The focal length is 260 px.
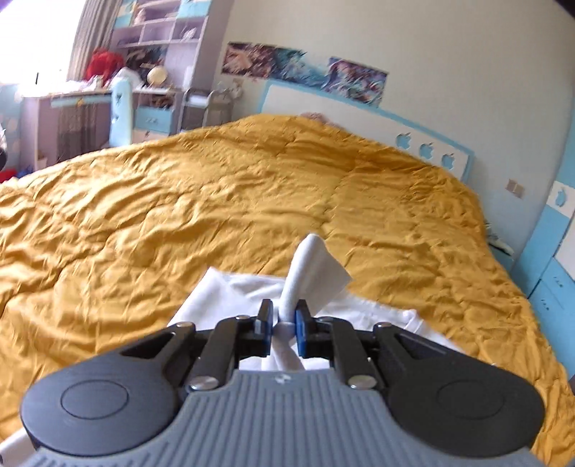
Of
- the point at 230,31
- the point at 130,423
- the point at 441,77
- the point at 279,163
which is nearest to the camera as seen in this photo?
the point at 130,423

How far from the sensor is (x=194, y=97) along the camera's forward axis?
1.517 m

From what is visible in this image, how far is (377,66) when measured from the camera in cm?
146.5

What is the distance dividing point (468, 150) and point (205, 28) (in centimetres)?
204.5

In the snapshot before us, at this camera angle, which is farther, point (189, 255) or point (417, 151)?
point (417, 151)

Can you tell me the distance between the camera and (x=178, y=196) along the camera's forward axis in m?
0.619

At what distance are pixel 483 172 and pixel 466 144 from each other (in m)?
0.238

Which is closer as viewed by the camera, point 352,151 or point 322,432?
point 322,432

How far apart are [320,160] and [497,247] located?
1.216 meters

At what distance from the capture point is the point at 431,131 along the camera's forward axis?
4.941 ft

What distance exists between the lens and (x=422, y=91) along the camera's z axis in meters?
1.436

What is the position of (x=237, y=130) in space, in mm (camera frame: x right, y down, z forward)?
(-252, -594, 1336)

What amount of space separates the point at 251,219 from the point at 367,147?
3.530 ft

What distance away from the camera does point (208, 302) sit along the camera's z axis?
0.351m

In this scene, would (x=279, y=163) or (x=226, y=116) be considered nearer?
(x=279, y=163)

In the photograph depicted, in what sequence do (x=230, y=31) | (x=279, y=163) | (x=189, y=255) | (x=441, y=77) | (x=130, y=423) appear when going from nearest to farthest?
(x=130, y=423) < (x=189, y=255) < (x=279, y=163) < (x=441, y=77) < (x=230, y=31)

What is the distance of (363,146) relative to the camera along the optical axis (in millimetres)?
1386

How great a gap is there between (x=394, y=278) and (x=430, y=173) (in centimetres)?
118.9

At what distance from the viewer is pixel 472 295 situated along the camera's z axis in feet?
1.817

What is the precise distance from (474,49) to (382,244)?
1802 mm

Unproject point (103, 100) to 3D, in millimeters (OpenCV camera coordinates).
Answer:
(-1406, -1101, 1526)

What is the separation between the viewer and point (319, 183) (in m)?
1.063

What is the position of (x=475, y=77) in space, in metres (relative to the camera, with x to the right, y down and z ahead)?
(1.318, -1.138, 1.243)
